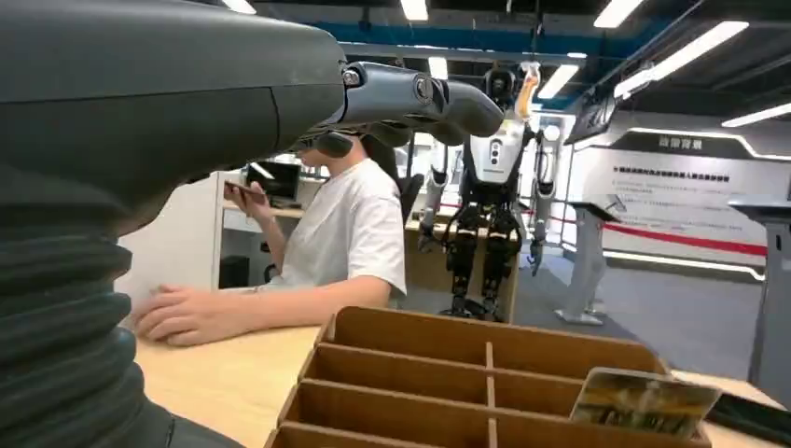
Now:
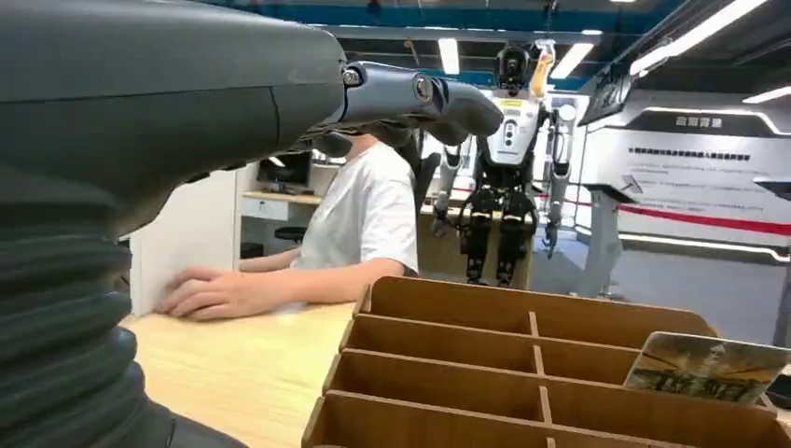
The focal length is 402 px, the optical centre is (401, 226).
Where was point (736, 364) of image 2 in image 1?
[670, 400]
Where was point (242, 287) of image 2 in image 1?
[218, 307]
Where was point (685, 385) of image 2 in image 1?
[626, 419]
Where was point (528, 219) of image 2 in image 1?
[513, 237]
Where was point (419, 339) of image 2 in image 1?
[377, 369]
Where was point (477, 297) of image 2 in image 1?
[437, 327]
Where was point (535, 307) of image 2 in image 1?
[493, 338]
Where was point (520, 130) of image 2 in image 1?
[506, 149]
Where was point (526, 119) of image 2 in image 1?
[511, 139]
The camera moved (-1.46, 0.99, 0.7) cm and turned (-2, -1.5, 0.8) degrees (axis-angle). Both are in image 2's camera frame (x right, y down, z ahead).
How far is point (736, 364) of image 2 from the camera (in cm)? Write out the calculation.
In image 1: (670, 400)
Lens distortion: small
Without the rotation = (670, 400) rotated by (2, 1.5, -0.8) degrees = (684, 383)
Shift in x = 684 - 736 = -52 px
Pixels from centre = 684 - 401 = 283 px
Depth = (focal length · move right - pixels from centre · move ahead) / shift = (402 · (-1.46) - 283 · 0.7) / (-52) = (-586.92 - 198.1) / (-52) = -785.02 / (-52) = 15.1 cm
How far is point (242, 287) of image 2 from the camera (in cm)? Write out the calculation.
In image 1: (218, 307)
Lens distortion: small
Without the rotation = (218, 307) rotated by (2, 1.5, -0.8) degrees = (233, 294)
Shift in x = 233 - 242 = -9 px, too small to triangulate
Estimated depth ≈ 49.4 cm
